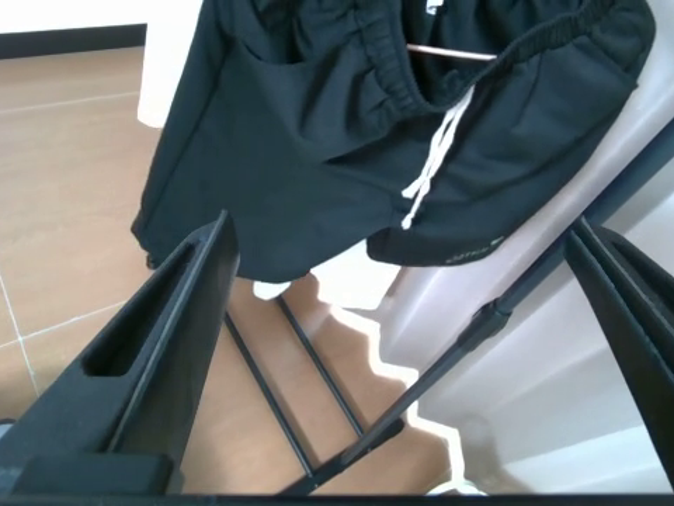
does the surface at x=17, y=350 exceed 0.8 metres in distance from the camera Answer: yes
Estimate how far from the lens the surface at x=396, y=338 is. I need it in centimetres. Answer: 123.2
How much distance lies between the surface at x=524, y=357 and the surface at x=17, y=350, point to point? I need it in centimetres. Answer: 118.7
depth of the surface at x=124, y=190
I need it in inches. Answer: 59.6
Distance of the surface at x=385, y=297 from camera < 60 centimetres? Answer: no
